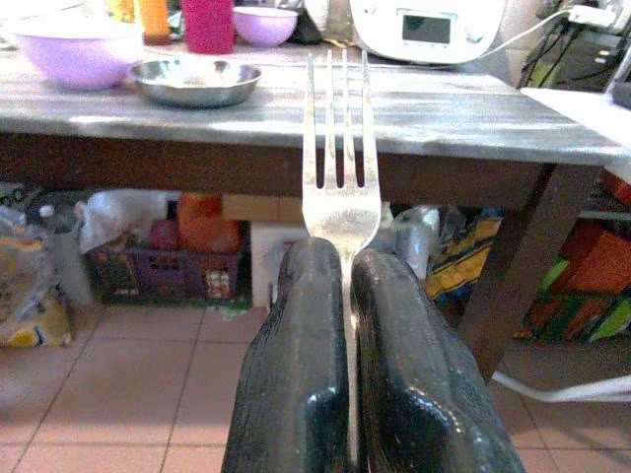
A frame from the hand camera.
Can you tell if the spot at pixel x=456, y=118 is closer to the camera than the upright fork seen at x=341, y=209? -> Nope
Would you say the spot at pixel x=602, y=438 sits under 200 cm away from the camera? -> Yep
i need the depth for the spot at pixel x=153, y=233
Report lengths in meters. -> About 1.043 m
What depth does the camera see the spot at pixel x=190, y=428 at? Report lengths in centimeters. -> About 88.5 cm
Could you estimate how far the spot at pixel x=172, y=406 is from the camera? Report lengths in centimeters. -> About 91.8 cm
